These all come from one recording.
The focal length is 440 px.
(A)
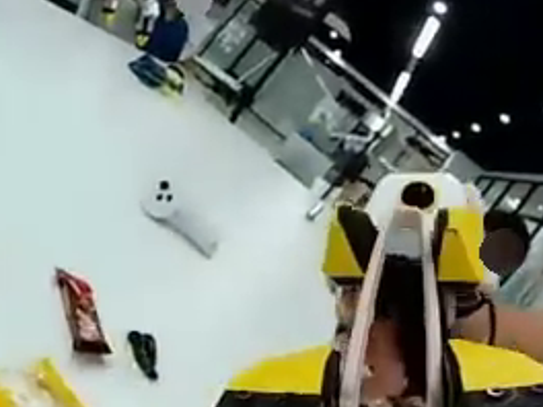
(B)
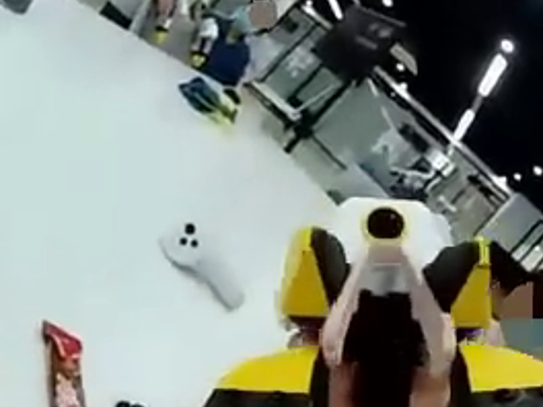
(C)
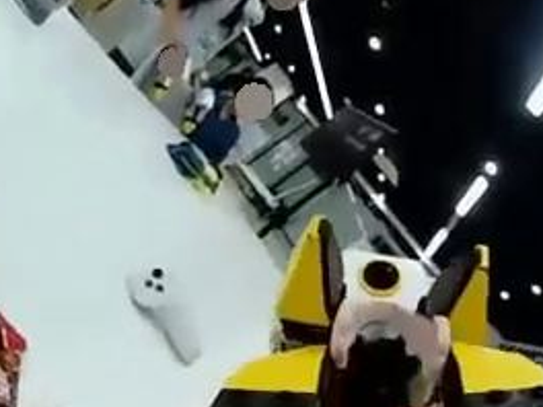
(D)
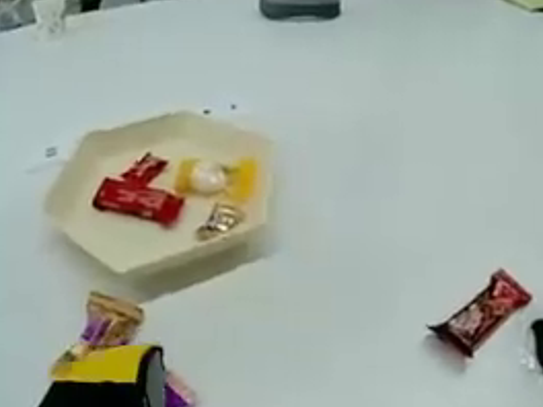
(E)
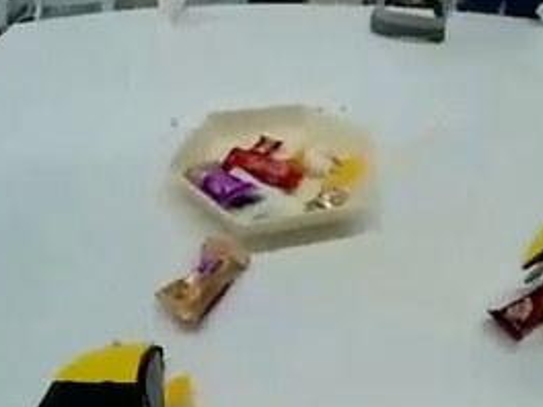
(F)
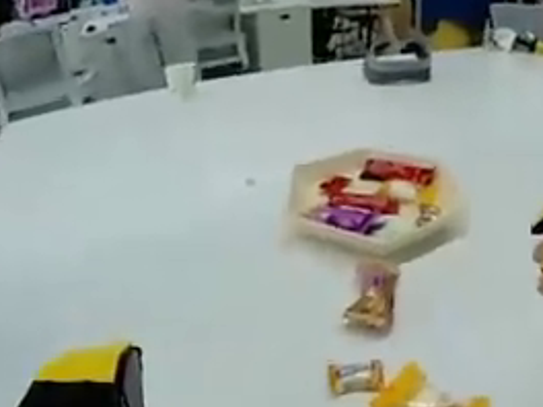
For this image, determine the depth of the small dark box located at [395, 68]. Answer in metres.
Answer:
0.96 m
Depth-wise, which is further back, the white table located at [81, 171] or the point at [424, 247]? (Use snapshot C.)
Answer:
the point at [424, 247]
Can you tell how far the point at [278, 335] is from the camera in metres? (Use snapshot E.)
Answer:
0.31 m
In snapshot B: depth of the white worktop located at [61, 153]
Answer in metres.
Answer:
0.52 m
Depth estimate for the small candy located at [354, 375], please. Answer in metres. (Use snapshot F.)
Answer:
0.31 m
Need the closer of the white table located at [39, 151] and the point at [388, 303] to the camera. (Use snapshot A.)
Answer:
the point at [388, 303]
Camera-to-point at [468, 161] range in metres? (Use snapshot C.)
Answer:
4.28 m
